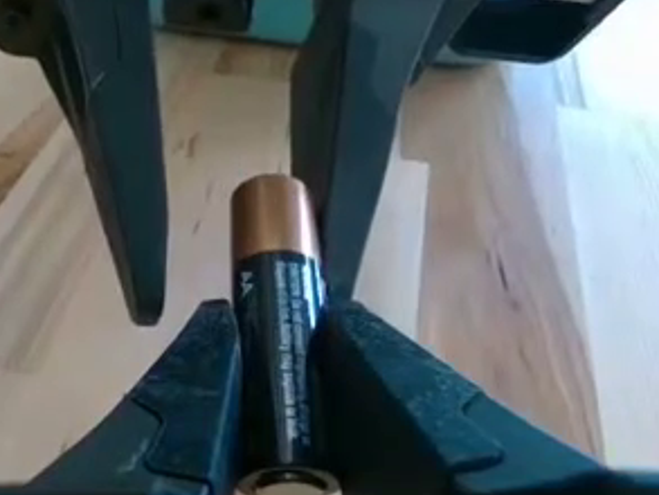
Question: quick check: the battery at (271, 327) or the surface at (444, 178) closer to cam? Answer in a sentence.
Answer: From the camera's viewpoint, the closer of the battery at (271, 327) and the surface at (444, 178) is the battery at (271, 327).

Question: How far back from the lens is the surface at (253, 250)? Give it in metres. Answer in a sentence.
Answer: The camera sees the surface at (253, 250) at a depth of 0.109 m.

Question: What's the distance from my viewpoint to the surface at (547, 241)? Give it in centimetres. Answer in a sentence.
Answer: In this image, the depth of the surface at (547, 241) is roughly 23.0 cm.

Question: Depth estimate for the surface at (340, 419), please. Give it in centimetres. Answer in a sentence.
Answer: Along the camera's viewing axis, the surface at (340, 419) is 9.0 cm out.

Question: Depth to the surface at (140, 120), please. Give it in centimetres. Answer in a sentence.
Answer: The camera is separated from the surface at (140, 120) by 11.2 cm.

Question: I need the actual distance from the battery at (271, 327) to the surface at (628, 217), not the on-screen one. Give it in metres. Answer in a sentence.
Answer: The actual distance between the battery at (271, 327) and the surface at (628, 217) is close to 0.173 m.

